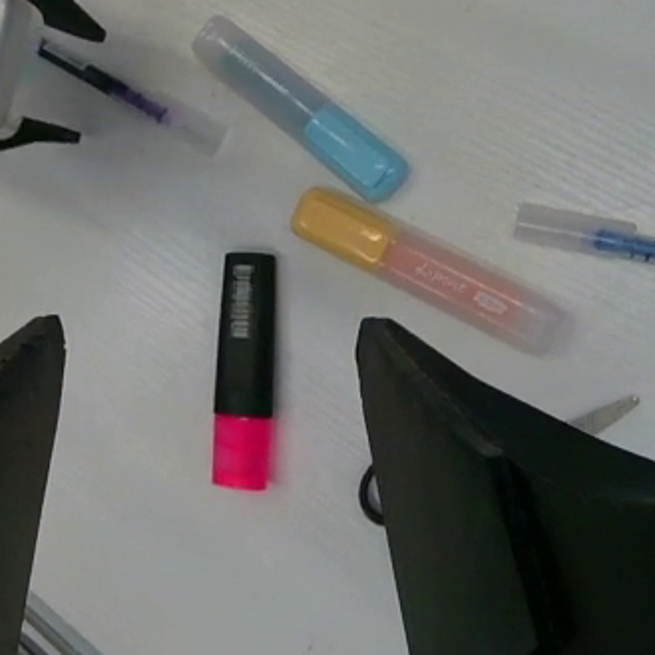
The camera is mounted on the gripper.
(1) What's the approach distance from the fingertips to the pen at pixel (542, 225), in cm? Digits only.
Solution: 12.5
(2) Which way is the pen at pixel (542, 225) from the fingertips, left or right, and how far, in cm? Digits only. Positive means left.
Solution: -13.4
